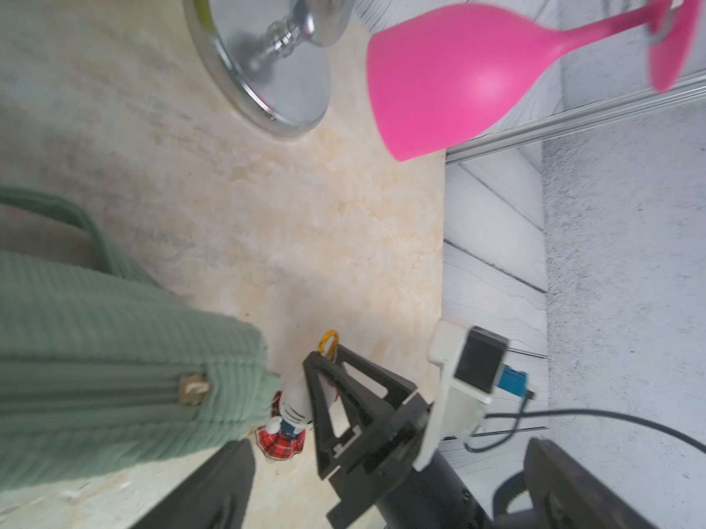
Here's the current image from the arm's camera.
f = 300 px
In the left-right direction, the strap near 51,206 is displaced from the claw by 18 centimetres to the left.
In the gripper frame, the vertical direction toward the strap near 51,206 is up.
